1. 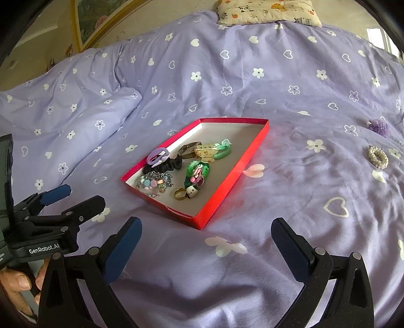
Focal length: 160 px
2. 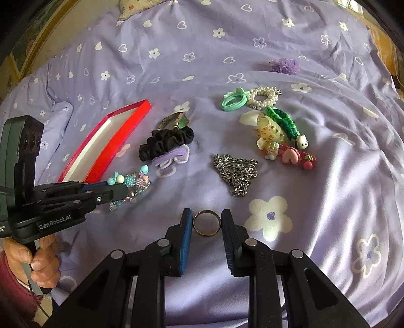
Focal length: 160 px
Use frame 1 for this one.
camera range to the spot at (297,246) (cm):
7
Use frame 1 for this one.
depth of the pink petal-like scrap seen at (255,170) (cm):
24
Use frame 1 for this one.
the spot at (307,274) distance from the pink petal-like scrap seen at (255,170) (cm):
20
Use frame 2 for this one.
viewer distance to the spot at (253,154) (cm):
18
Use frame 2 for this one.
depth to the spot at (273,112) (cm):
17
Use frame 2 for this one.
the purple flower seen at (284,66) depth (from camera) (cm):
26
